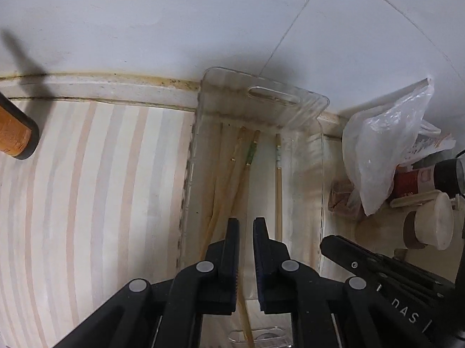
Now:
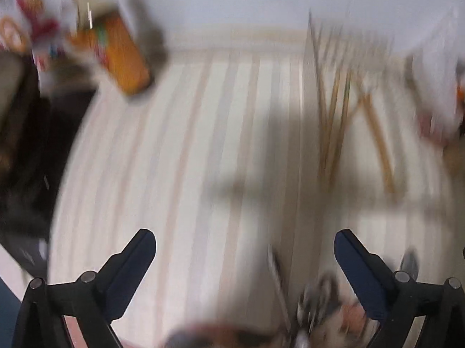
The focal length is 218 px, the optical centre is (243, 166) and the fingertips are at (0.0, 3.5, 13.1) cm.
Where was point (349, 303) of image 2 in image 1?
out of view
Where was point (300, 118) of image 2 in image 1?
[187, 177]
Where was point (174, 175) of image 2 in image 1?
[65, 255]
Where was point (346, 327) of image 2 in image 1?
out of view
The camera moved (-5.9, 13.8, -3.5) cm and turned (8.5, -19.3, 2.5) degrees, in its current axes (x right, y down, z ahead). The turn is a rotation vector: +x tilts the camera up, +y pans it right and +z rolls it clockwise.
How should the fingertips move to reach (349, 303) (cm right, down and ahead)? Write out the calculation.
Match in image 1: out of view, so can't triangulate
Depth by eye ≈ 20.1 cm
Right of the camera ≈ 12.7 cm
Down from the camera ≈ 16.4 cm
From the fingertips = (right, down, depth) − fingertips = (12.7, 16.4, 20.1) − (0.0, 3.5, 13.1) = (12.7, 12.9, 7.0) cm
Would the fingertips close on that exact spot? no
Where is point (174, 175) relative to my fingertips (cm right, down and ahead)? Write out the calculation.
Match in image 1: (65, 255)
Lens distortion: too large to triangulate
Depth by eye ≈ 27.0 cm
Right of the camera ≈ -8.8 cm
Down from the camera ≈ 1.1 cm
From the fingertips = (right, down, depth) − fingertips = (-8.8, 1.1, 27.0) − (0.0, 3.5, 13.1) = (-8.8, -2.4, 13.9) cm
Would the fingertips close on that exact spot? no
